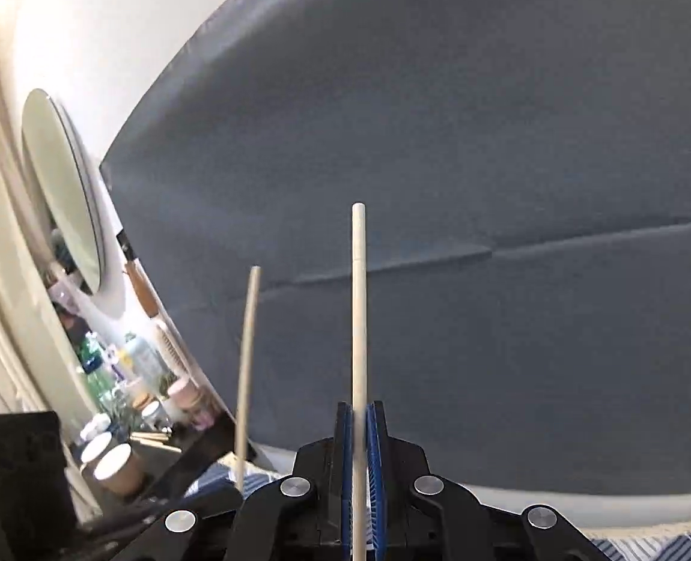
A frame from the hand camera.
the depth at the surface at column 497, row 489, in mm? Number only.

377

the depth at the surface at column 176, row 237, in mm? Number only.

491

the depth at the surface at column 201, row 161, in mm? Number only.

390

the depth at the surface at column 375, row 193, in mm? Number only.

290

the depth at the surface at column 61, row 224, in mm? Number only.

918

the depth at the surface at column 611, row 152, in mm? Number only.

177

